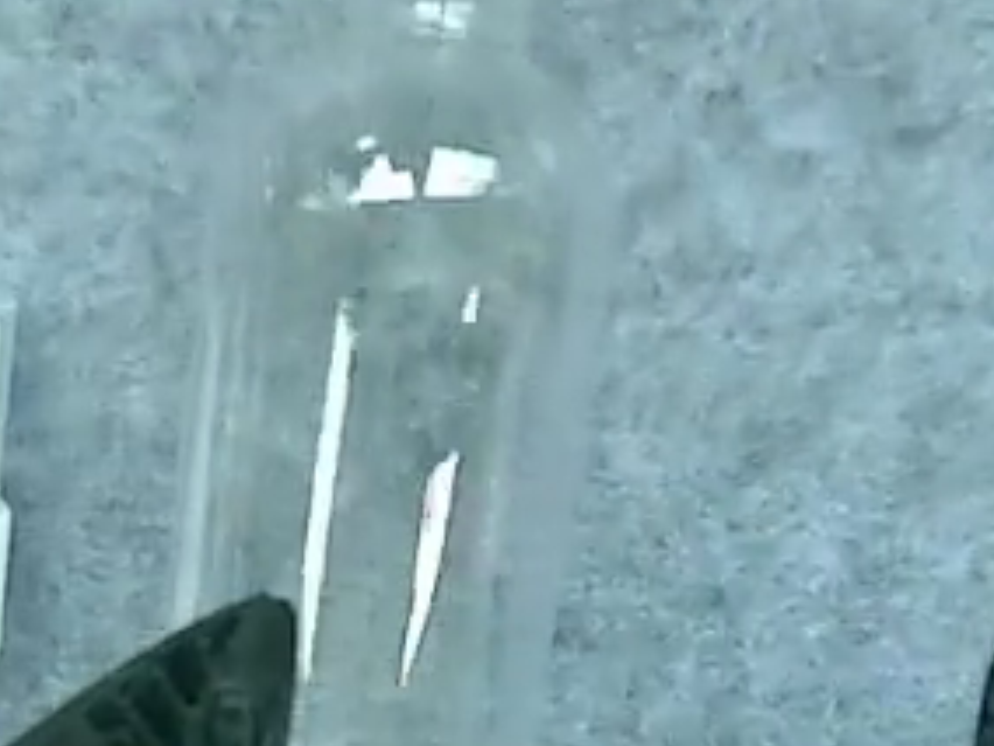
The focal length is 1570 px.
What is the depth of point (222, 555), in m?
0.189
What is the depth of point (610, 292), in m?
0.185
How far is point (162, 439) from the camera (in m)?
0.186
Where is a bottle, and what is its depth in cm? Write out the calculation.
Position in the image: (407, 218)
Edges: (190, 431), (580, 473)
Span in pixels = sqrt((580 - 190)^2 + (473 - 431)^2) = 392 px
Physical span: about 4.7 cm
Depth = focal length * physical span / span in pixels = 1570 * 4.7 / 392 = 18.8 cm
